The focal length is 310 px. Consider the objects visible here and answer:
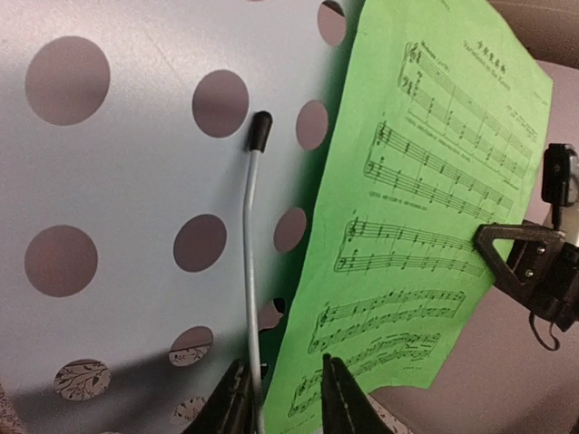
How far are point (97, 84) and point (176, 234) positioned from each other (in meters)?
0.05

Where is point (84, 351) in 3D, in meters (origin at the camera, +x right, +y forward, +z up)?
(-0.061, 0.073, -0.040)

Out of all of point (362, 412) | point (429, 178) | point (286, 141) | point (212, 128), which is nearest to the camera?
point (362, 412)

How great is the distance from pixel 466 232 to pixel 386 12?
15.2cm

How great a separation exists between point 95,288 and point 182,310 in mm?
33

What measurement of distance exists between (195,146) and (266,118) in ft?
0.08

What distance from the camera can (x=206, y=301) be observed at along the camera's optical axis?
0.341 ft

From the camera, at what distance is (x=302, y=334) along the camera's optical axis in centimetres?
13.2

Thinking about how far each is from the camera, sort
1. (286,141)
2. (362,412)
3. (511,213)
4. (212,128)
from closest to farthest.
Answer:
(362,412)
(212,128)
(286,141)
(511,213)

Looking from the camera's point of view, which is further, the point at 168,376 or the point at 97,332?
the point at 168,376

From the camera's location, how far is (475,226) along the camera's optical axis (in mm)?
193

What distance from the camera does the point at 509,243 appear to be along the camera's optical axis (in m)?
0.20

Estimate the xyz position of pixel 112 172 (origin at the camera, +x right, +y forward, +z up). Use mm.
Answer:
(-43, 67, 11)

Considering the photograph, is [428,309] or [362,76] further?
[428,309]

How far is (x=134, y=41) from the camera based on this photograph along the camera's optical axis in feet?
0.19

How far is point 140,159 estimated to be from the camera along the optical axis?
0.235 feet

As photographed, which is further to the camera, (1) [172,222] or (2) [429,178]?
(2) [429,178]

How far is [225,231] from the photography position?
0.10 meters

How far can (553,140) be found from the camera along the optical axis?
0.46 meters

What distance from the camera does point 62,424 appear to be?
69 mm

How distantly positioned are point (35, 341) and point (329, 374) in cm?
8.5

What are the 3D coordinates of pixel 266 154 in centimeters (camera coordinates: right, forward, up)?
(-0.8, 10.3, 2.1)

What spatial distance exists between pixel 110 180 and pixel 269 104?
0.181ft
